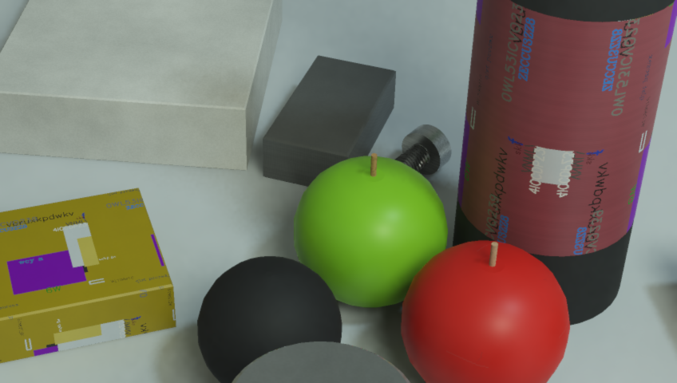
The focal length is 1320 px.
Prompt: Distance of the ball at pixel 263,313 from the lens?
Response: Its depth is about 49.0 cm.

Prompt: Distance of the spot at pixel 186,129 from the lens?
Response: Its depth is about 63.2 cm.

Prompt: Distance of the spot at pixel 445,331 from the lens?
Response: Its depth is about 49.2 cm.

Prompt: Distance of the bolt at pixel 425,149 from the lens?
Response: Its depth is about 63.5 cm.

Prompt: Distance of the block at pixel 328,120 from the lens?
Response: Its depth is about 63.8 cm.

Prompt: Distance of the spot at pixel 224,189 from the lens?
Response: Its depth is about 63.3 cm.

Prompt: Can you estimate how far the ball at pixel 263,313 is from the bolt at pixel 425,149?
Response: I'd say 17.4 cm.

